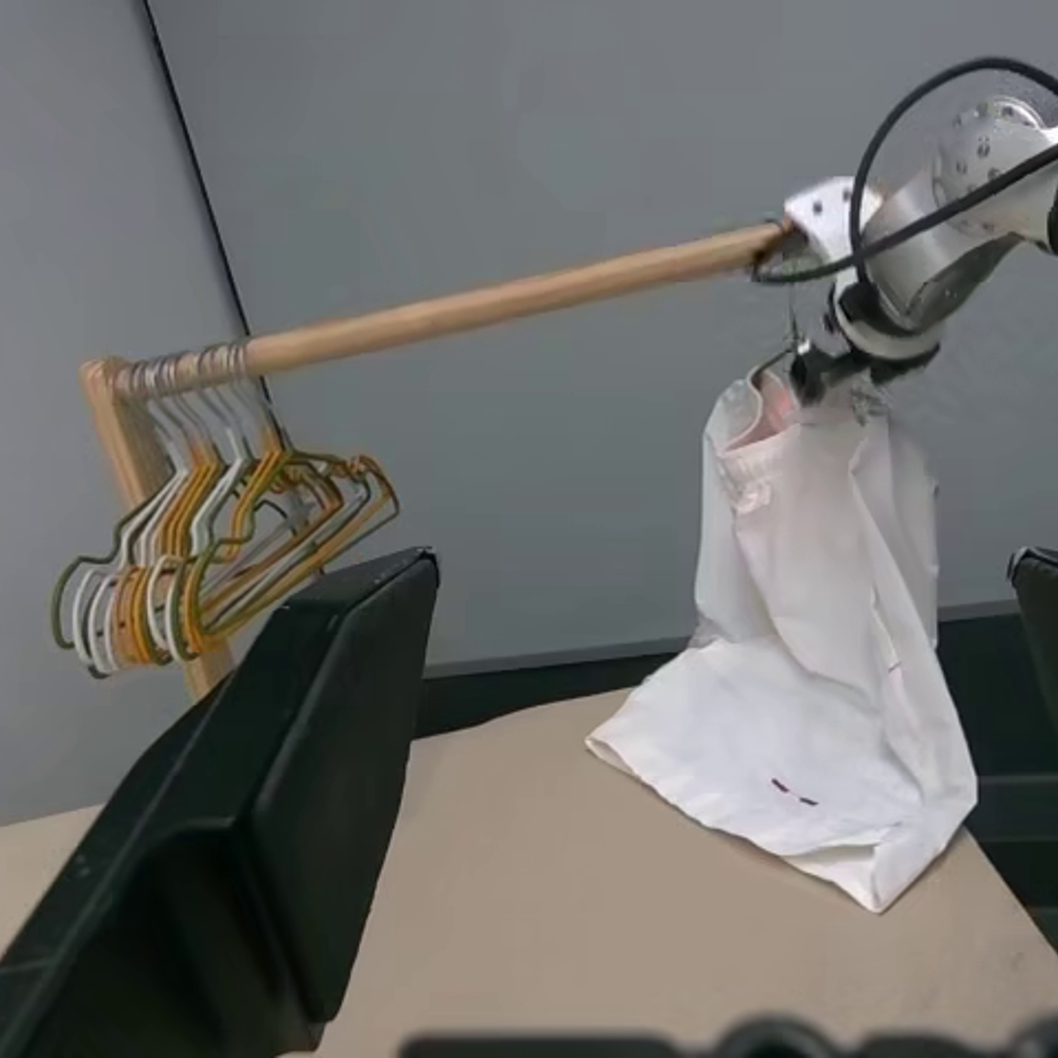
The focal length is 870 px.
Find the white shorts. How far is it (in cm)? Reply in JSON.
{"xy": [818, 640], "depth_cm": 57.4}
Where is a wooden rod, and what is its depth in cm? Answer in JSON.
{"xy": [490, 298], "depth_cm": 62.5}
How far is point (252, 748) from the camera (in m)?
0.064
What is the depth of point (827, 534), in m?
0.555
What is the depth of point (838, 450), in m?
0.536
